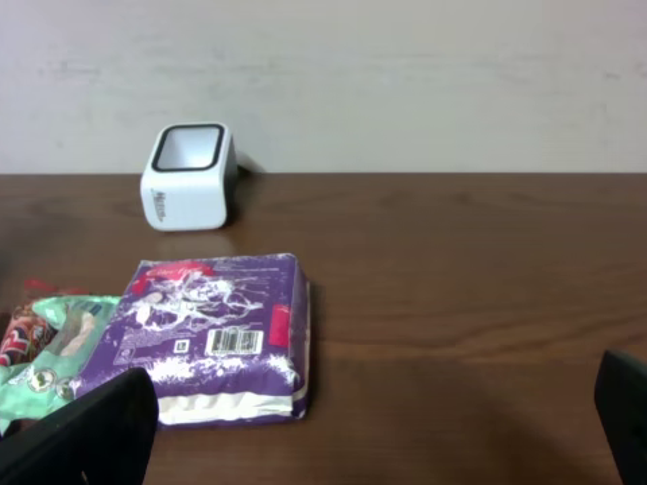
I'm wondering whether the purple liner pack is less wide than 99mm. No.
